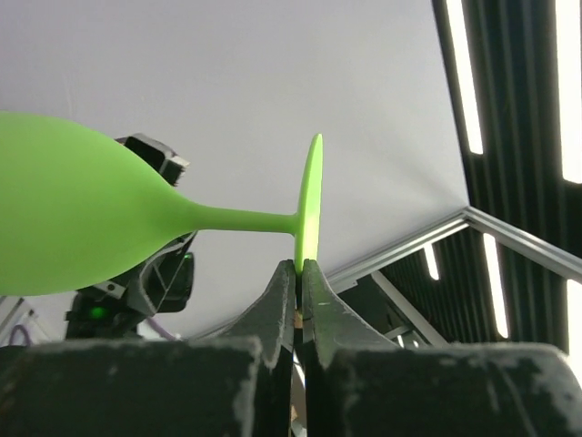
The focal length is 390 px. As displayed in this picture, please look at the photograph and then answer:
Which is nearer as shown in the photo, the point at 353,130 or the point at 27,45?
the point at 27,45

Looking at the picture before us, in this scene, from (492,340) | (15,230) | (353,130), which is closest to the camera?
(15,230)

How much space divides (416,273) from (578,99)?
119.31 inches

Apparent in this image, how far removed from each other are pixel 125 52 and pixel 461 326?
403.5 cm

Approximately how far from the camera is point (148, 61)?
0.66m

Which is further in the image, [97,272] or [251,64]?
[251,64]

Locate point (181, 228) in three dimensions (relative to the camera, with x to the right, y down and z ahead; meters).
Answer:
(-0.043, 0.004, 0.158)

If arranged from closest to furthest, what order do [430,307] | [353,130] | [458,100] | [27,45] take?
[27,45], [353,130], [458,100], [430,307]

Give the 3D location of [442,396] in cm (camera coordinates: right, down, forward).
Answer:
(1.2, 1.4, 3.0)

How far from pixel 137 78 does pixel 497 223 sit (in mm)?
749

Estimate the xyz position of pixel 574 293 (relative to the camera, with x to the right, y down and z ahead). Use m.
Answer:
(1.599, 0.424, 2.132)

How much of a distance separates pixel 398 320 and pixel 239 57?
189.12 inches

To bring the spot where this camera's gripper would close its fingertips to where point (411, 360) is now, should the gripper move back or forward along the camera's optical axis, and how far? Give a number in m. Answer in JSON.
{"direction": "back", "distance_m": 0.117}

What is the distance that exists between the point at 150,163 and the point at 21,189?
260 millimetres

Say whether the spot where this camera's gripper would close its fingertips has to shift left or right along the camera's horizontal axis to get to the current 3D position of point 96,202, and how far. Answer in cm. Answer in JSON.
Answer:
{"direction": "left", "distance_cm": 7.4}

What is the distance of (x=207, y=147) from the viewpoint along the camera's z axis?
0.72 m

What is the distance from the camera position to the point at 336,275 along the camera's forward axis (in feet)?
2.90

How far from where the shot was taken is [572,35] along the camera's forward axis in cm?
154.0

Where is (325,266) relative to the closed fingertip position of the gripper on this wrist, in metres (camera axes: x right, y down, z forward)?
(0.072, 0.087, 0.725)

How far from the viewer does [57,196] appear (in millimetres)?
139

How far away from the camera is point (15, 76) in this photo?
619 mm

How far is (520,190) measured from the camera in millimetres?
2227

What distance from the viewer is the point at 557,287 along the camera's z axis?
7.631ft

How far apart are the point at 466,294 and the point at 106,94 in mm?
3588

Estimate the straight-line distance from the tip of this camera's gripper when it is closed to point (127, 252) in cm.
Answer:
6.8

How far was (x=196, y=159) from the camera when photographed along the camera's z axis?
0.73m

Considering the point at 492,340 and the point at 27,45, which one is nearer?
the point at 27,45
